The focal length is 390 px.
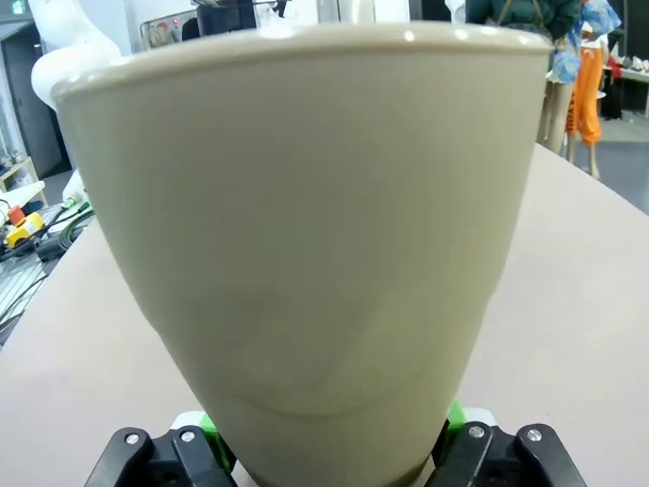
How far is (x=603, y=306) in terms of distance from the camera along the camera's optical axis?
8.13 inches

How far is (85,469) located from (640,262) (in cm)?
40.0

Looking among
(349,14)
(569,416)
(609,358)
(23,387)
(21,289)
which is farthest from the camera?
(349,14)

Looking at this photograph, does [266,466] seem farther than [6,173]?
No

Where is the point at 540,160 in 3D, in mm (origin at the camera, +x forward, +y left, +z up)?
(423, -266, 106)

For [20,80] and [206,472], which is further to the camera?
[20,80]

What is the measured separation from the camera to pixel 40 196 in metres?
2.850

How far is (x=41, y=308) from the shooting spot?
0.895ft

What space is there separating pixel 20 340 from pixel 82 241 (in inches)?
6.20

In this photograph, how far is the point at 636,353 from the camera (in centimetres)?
16.9

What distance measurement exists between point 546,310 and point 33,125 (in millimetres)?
5315

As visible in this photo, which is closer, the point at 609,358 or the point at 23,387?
the point at 609,358

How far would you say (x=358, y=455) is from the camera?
0.268 feet

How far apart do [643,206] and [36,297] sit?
114.12 inches

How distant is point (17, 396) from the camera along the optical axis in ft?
0.623

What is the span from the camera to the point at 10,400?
18.6cm

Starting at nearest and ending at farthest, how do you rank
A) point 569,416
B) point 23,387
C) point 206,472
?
1. point 206,472
2. point 569,416
3. point 23,387

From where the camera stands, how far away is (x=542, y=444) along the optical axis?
0.254 feet

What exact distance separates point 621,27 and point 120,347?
552.2 centimetres

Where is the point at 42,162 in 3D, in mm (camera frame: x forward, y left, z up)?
(3900, 3536, 1058)

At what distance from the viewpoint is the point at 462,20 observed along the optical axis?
67.51 inches

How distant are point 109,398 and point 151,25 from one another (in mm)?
4089

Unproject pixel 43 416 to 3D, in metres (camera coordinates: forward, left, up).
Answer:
(0.177, 0.174, -0.104)
